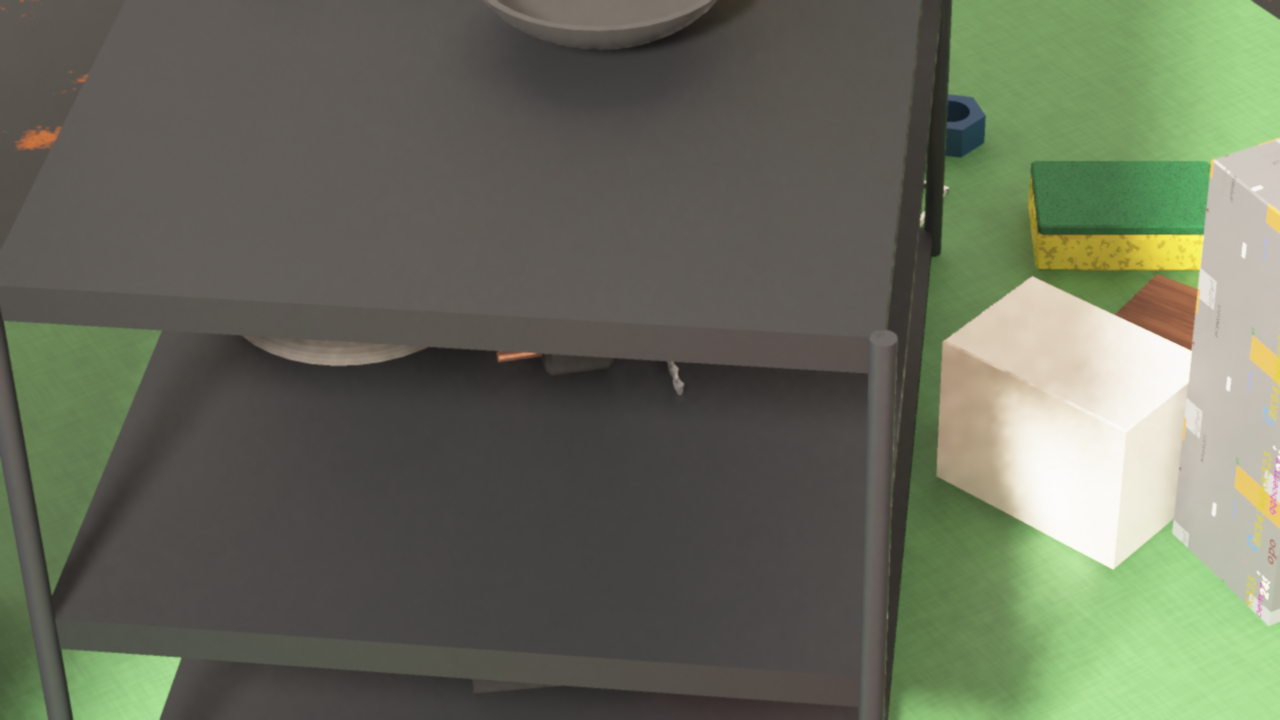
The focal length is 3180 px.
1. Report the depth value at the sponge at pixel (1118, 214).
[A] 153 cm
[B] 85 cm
[A]
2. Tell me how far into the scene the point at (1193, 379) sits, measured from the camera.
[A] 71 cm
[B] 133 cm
[B]
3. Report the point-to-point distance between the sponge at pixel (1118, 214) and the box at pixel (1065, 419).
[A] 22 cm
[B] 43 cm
[A]
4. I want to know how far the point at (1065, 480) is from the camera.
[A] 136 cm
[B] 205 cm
[A]
